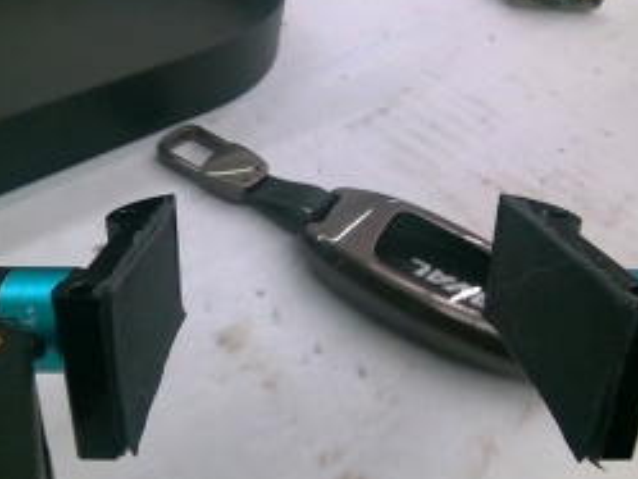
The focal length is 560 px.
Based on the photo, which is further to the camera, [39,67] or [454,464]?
[39,67]

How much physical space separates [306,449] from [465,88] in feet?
0.63

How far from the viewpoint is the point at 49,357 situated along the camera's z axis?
0.254 ft

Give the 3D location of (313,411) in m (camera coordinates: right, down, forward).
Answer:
(-0.002, 0.047, 0.153)

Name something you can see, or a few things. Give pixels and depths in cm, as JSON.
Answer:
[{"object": "fob", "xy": [408, 275], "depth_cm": 16.9}]

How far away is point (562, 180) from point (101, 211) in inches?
7.17

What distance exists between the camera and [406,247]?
0.18 meters

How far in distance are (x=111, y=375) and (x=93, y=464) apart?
76 mm

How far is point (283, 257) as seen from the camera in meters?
0.18

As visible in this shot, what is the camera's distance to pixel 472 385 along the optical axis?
16.7cm

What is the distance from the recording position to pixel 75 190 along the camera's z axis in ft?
0.62

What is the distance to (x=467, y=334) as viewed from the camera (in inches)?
6.38

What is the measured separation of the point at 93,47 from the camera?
24.3cm

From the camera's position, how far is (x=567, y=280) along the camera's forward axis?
0.09 metres

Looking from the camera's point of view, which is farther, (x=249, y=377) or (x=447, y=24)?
(x=447, y=24)

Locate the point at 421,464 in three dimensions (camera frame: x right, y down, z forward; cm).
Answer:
(2.7, 5.9, 14.9)

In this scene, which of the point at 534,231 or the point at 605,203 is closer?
the point at 534,231
